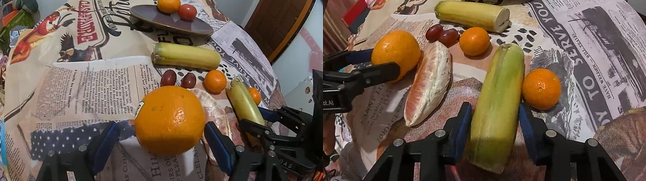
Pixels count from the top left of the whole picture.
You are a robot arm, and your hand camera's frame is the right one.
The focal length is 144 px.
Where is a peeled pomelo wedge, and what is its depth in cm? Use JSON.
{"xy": [429, 83], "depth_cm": 12.4}
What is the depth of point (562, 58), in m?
0.152
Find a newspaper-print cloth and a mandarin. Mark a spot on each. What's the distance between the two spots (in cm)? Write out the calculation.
Newspaper-print cloth: pixel (602, 34), depth ≈ 15.9 cm
Mandarin: pixel (474, 41), depth ≈ 14.5 cm
Gap in the image plane ≈ 17.9 cm
Depth gap = 15.9 - 14.5 = 1.4 cm
Straight-line distance = √(gap in the image plane² + depth gap²) = √(17.9² + 1.4²) = 18.0 cm
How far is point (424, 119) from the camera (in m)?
0.122
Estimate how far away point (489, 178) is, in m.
0.092
